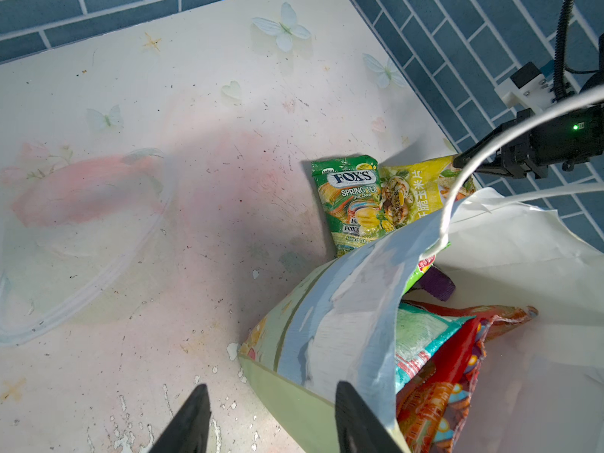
Is the spot at <487, 65> in front of the spot at <178, 308>, as seen from the camera?
a. Yes
b. No
b
Tell me if the spot at <222, 92> is farther away than the spot at <34, 298>.
a. Yes
b. No
a
Please report the distance between the lens and the spot at <236, 309>.
a. 0.079 meters
b. 0.161 meters
c. 0.329 meters
c
How far does the spot at <14, 268> lie from the point of view of this shot?
a. 0.159 meters
b. 0.104 meters
c. 0.068 meters
d. 0.243 meters
d
Find the real distance, not the image one, between the spot at <222, 92> and the spot at <487, 65>.
a. 1.118 meters
b. 2.321 meters
c. 0.539 meters
c
